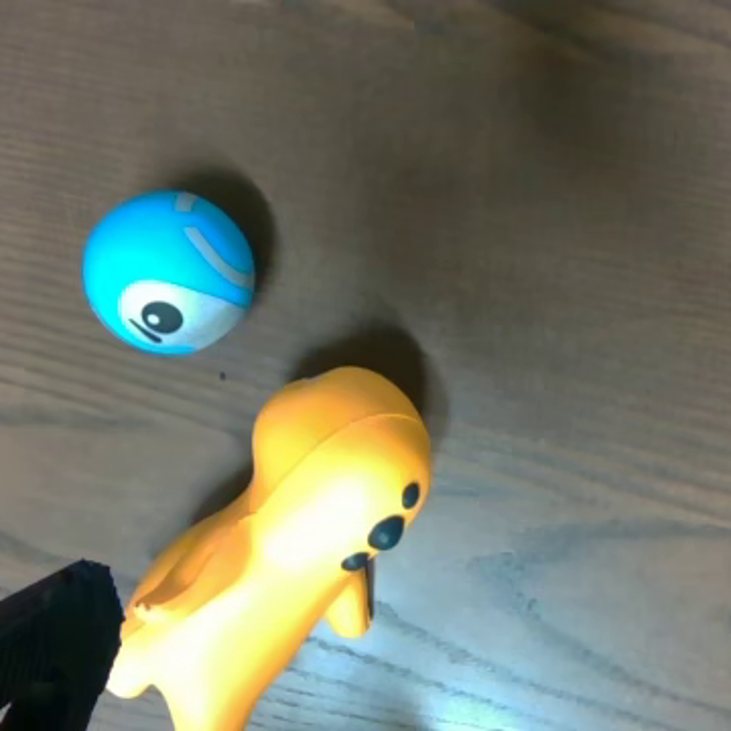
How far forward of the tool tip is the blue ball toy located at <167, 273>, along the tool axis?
13.6cm.
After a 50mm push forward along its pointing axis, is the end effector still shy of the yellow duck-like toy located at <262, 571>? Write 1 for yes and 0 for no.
1
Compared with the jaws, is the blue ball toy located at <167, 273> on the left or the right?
Left.
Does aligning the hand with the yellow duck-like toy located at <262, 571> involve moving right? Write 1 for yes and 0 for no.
0
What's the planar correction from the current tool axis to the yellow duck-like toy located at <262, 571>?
Left: 4.9cm, down: 7.8cm.
